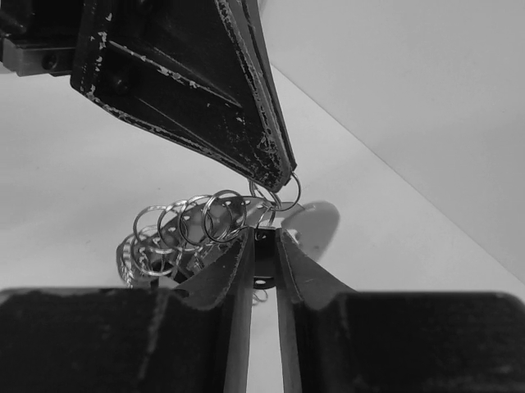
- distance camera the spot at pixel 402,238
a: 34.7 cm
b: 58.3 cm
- b
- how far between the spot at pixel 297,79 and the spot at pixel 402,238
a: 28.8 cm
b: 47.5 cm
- b
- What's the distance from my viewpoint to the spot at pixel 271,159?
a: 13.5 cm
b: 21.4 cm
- a
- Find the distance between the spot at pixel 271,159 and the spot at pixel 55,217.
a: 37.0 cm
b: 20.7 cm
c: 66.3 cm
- a
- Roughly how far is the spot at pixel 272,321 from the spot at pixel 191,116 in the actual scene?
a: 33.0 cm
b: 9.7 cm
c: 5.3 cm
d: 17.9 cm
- a
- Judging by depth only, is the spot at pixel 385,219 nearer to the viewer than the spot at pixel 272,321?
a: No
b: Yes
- a
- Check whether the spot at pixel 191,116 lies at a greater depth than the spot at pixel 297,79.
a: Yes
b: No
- b
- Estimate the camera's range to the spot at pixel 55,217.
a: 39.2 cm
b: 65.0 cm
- a
